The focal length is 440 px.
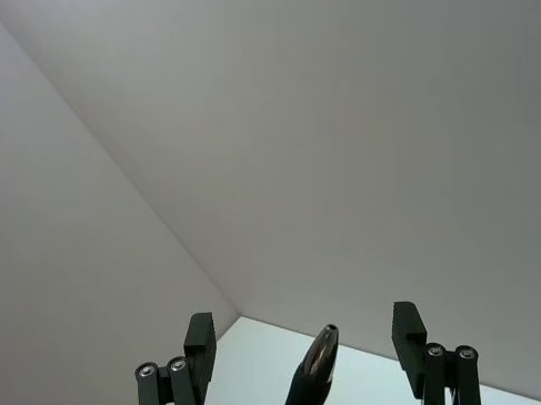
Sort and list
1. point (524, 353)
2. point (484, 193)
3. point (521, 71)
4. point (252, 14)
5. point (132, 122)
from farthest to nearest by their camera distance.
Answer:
point (132, 122) → point (524, 353) → point (252, 14) → point (484, 193) → point (521, 71)

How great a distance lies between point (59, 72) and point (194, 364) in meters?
0.731

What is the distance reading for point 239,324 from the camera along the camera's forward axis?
2.959ft

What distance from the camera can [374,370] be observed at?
581 mm

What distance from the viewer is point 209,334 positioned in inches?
6.43

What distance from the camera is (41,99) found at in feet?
2.476

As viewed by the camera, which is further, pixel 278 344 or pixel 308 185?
pixel 278 344

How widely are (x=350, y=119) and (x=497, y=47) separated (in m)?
0.129

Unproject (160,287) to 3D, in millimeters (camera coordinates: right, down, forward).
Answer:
(-208, 162, 847)

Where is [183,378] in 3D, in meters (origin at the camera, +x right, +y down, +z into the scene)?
(-0.029, 0.059, 0.149)

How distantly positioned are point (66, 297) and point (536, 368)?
70.1 centimetres

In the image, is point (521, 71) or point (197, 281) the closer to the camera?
point (521, 71)

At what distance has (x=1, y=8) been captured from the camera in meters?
0.722

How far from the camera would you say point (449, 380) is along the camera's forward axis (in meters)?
0.146

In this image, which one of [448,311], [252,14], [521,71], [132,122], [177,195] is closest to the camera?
[521,71]

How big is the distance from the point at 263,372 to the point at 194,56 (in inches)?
20.56

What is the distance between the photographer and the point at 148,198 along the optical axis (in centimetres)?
82.8

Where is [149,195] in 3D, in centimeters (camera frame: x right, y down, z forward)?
(-22.2, -1.3, 81.9)

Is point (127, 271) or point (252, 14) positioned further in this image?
point (127, 271)

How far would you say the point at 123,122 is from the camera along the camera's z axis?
681mm

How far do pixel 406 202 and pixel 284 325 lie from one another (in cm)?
50.1

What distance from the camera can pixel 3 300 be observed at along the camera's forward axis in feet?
2.360

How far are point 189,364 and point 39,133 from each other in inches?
28.38
